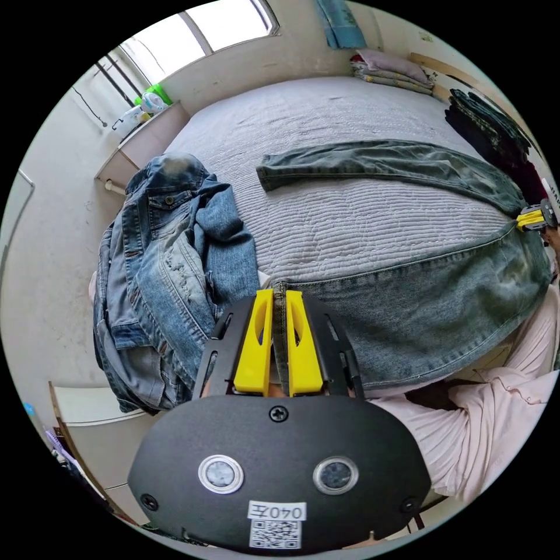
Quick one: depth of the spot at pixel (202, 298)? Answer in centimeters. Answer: That's 21.0 cm.
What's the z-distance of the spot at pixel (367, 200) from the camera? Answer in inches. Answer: Its depth is about 10.5 in.
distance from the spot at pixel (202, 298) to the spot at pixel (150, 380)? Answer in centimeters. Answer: My estimate is 22.6 cm.
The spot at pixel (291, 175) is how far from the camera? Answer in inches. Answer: The depth is 11.7 in.
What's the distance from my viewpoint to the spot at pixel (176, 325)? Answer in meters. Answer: About 0.196 m from the camera.
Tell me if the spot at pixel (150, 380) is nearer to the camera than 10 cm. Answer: nope
